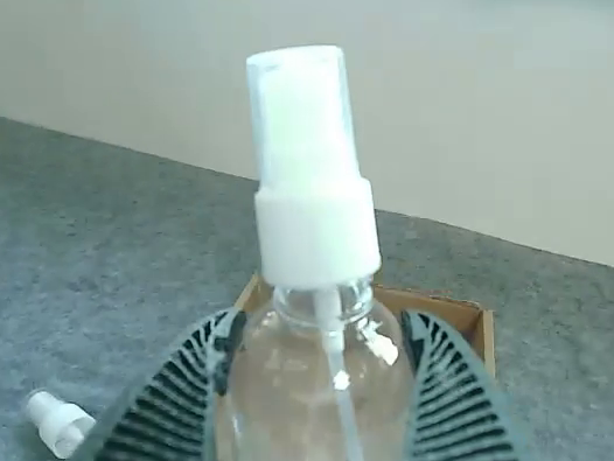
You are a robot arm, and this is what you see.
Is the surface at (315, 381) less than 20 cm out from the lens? Yes
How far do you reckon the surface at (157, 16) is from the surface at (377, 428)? 49 cm
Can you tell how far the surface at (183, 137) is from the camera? 56 cm
